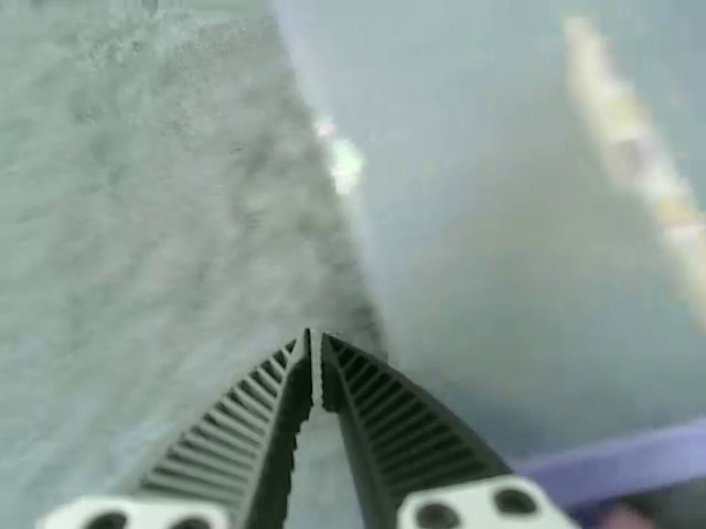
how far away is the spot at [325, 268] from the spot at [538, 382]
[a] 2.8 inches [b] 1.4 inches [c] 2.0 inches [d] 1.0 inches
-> a
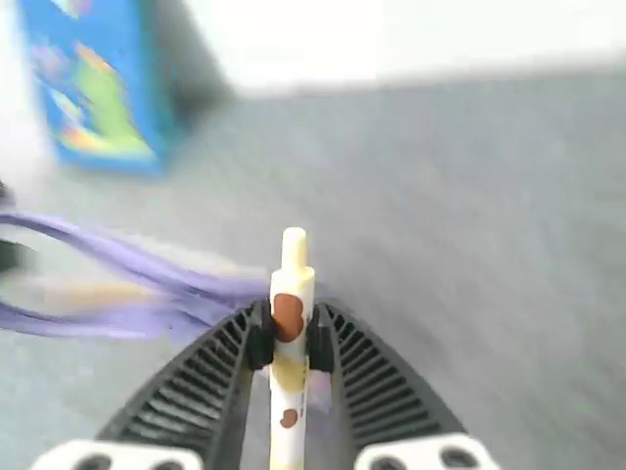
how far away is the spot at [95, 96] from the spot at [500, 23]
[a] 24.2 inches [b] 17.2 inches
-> b
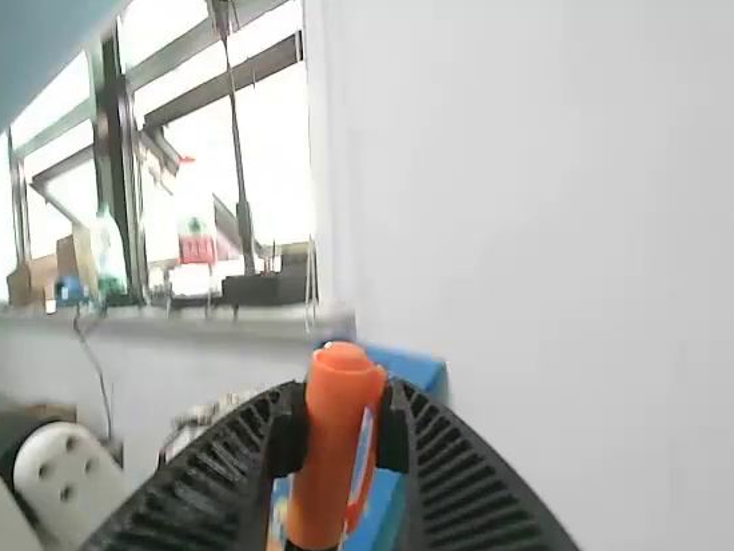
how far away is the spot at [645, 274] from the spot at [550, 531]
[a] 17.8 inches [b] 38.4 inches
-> a
